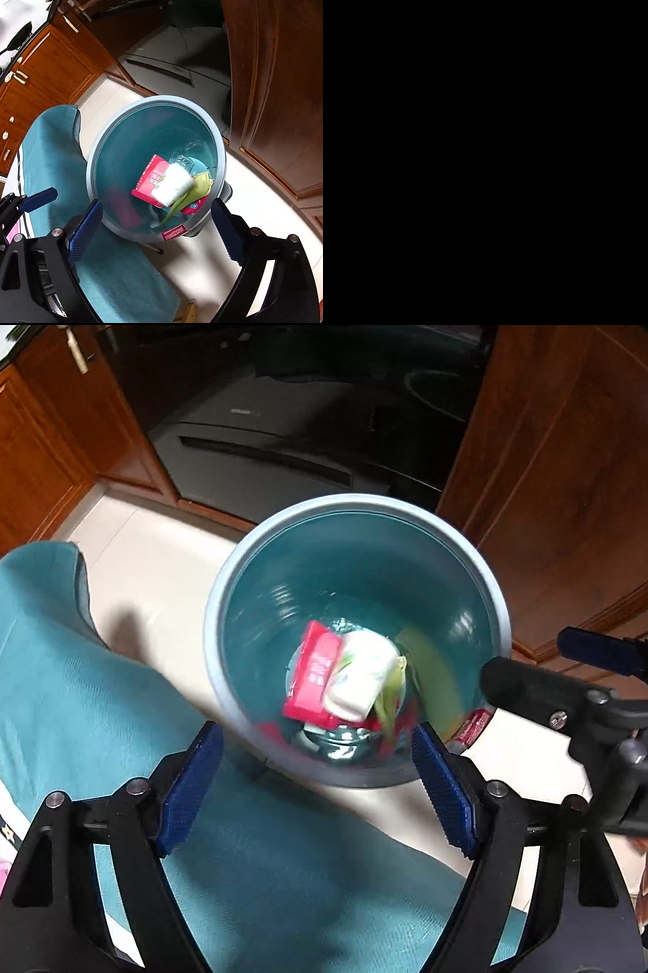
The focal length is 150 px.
The spot at pixel [190, 38] is how far from the trash bin at pixel [99, 159] in inches? A rough figure will do. Return JSON.
Answer:
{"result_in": 11}
Is the red label at pixel [173, 232] nearer the camera than the spot at pixel [110, 103] is? Return JSON.
Answer:
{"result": true}
between the spot at pixel [273, 192] and the trash bin at pixel [99, 159] which is further from camera
Return JSON.
Answer:
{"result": "spot at pixel [273, 192]"}
